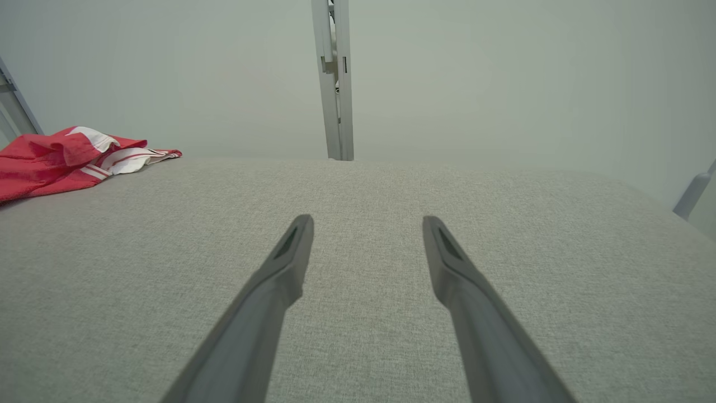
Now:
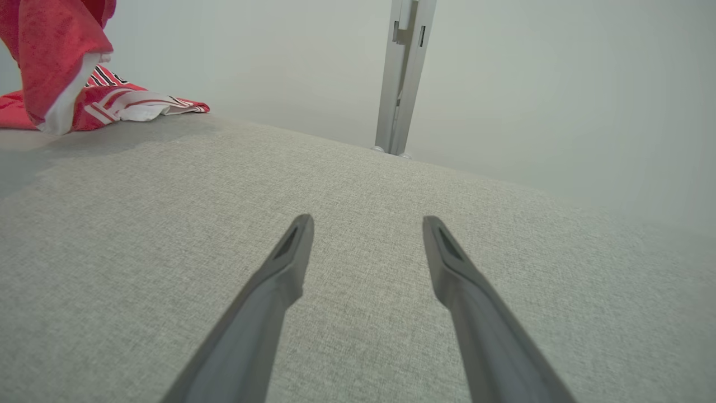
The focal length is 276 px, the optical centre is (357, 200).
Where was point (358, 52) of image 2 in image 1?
[297, 85]
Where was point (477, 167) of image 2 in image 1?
[414, 159]
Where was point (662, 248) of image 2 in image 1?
[523, 183]
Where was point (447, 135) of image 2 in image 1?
[384, 138]
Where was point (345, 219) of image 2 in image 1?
[303, 205]
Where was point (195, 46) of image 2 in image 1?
[154, 103]
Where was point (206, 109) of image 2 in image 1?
[179, 154]
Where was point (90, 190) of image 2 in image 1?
[113, 224]
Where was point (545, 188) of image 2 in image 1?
[470, 164]
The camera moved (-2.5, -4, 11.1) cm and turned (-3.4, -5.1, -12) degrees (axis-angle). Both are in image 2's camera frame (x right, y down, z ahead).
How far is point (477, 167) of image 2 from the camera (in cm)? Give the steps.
Match in image 1: (414, 159)
Lens distortion: small
With the camera's turn undone = (414, 159) rotated by (3.4, 5.1, 12) degrees = (450, 157)
Disparity in x = 450 − 477 = -27 px
Pixels from centre = 450 − 357 = 93 px
Depth = (focal length × move right − pixels from centre × move ahead) ÷ disparity = (276 × (-2.5) − 93 × 11.1) ÷ (-27) = (-690 − 1032.3) ÷ (-27) = -1722.3 ÷ (-27) = 63.8 cm
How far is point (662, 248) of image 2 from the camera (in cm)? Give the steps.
Match in image 1: (523, 183)
Lens distortion: too large to triangulate
Estimated depth ≈ 25.2 cm
